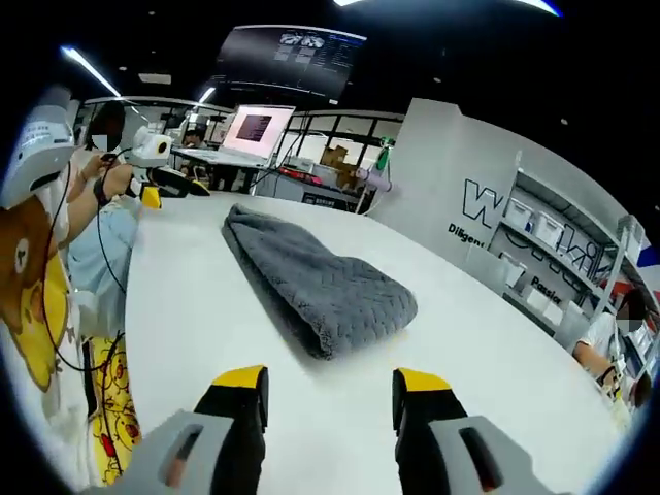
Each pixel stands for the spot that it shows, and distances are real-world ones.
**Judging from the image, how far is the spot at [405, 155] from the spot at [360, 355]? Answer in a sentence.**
Taking depth into account, the spot at [405, 155] and the spot at [360, 355] are 2949 millimeters apart.

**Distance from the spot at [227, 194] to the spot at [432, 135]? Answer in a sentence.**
The 3D distance between the spot at [432, 135] and the spot at [227, 194] comes to 2732 millimeters.

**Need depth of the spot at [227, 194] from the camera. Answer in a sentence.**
The camera sees the spot at [227, 194] at a depth of 678 millimeters.

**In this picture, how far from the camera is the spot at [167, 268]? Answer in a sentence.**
The spot at [167, 268] appears at a camera distance of 228 millimeters.

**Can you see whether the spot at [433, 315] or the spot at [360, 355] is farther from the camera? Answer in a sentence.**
Comparing how far the spot at [433, 315] and the spot at [360, 355] are from the camera, the farther is the spot at [433, 315].

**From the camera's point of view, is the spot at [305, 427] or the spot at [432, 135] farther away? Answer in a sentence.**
Comparing the spot at [305, 427] and the spot at [432, 135], the more distant object is the spot at [432, 135].

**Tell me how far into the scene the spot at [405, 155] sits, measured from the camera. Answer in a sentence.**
The distance from the camera to the spot at [405, 155] is 2531 millimeters.

